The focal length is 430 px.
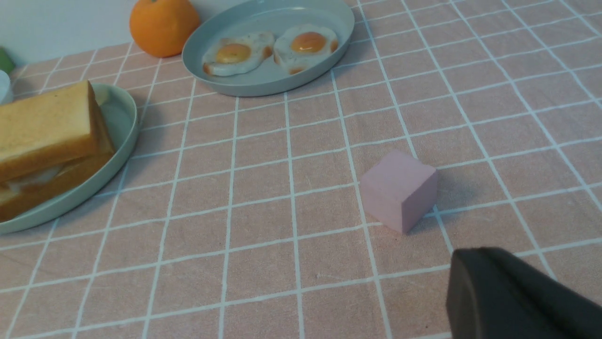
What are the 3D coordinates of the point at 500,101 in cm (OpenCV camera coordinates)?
(15.7, -6.3, 35.4)

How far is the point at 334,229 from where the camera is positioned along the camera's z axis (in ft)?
0.961

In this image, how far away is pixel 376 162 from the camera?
0.331 metres

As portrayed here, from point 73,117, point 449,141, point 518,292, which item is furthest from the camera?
point 73,117

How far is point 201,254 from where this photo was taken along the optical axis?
29.9cm

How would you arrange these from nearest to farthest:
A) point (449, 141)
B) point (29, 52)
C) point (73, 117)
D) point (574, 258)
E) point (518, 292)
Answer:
1. point (518, 292)
2. point (574, 258)
3. point (449, 141)
4. point (73, 117)
5. point (29, 52)

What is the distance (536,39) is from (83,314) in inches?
17.42

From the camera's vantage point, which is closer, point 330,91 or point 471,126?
point 471,126

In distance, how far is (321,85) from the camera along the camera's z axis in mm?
418

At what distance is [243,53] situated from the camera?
0.469 m

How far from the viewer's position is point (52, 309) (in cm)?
28.9

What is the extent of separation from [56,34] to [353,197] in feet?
1.566

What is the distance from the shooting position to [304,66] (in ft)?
1.420

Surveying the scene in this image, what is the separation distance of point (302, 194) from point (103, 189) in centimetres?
17.8

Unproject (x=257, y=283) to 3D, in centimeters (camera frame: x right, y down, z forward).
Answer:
(-3.3, 6.8, 27.4)

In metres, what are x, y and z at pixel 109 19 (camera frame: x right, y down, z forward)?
(-0.254, -0.200, 0.543)

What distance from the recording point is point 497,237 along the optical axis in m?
0.266

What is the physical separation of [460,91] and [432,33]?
0.348ft

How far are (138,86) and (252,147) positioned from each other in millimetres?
197

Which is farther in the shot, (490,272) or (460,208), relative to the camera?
(460,208)

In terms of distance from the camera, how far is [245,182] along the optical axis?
34.1 cm

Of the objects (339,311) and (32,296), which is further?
(32,296)

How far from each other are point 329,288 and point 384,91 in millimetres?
205
